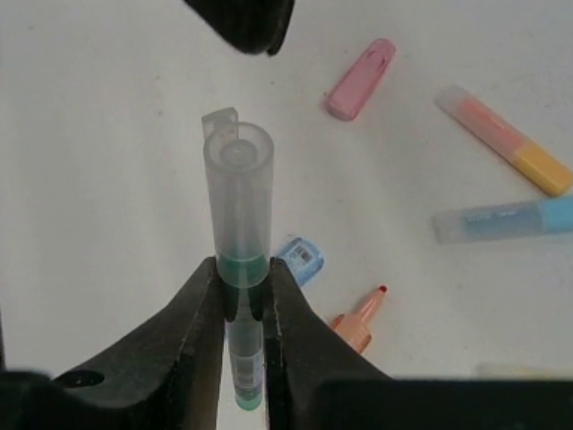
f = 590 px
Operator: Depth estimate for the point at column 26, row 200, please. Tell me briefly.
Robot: Depth: 0.416 m.
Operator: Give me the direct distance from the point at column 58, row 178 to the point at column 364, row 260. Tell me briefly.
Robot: Estimated: 0.230 m.
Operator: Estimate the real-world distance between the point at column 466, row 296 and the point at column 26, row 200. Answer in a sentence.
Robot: They're about 0.319 m apart.
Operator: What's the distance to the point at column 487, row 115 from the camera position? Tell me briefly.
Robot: Depth: 0.453 m.
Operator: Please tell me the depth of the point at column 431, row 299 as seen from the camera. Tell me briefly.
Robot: 0.405 m.
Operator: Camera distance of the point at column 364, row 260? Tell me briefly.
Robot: Looks like 0.414 m.
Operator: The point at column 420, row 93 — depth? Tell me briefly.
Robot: Roughly 0.476 m from the viewpoint.
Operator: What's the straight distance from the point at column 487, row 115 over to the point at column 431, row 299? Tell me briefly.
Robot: Estimated: 0.153 m.
